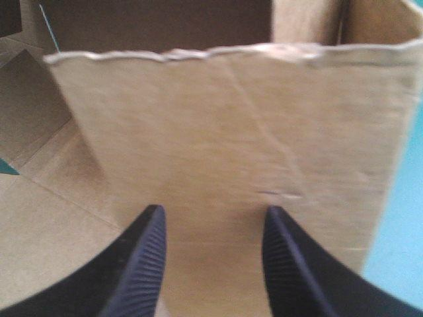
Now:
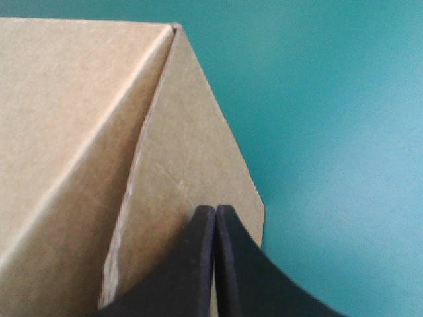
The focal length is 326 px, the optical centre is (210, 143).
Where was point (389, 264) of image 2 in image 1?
out of view
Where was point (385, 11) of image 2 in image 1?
out of view
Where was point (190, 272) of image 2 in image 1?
on the gripper
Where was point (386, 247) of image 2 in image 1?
out of view
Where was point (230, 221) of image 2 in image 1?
on the gripper
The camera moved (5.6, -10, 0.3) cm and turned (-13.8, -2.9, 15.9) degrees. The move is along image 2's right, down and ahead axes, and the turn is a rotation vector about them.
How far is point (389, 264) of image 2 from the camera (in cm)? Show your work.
Same point in image 1: out of view, so can't triangulate
Depth by eye ≈ 21.7 cm
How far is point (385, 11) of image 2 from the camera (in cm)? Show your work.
Same point in image 1: out of view, so can't triangulate
Depth by eye ≈ 26.5 cm
